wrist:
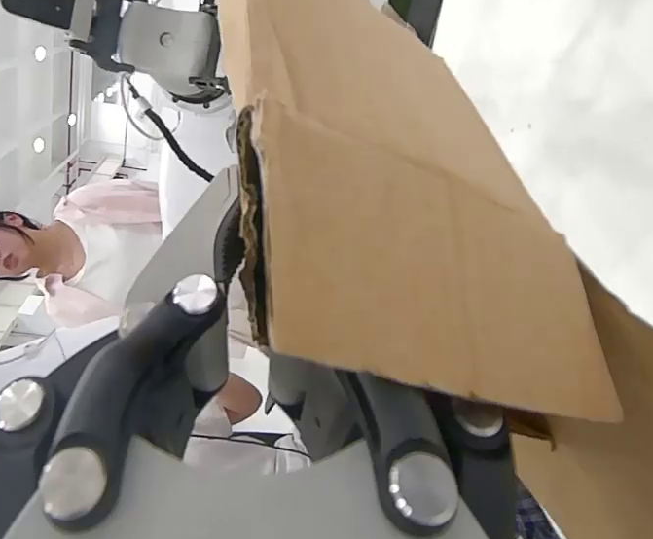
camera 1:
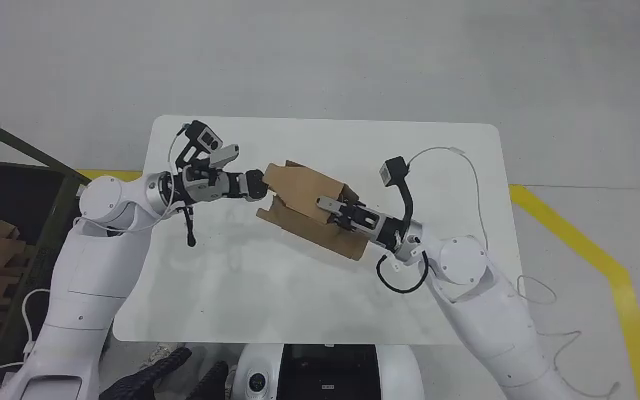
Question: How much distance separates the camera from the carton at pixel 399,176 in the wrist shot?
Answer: Roughly 82 mm from the viewpoint.

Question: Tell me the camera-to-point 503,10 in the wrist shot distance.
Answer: 422 mm from the camera.

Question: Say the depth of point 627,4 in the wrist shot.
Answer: Looks like 293 mm.

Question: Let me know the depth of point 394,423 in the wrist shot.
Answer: The depth is 70 mm.

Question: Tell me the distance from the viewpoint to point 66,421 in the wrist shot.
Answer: Point 66,421 in the wrist shot sits about 66 mm away.

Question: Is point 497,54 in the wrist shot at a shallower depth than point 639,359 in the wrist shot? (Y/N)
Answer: N.

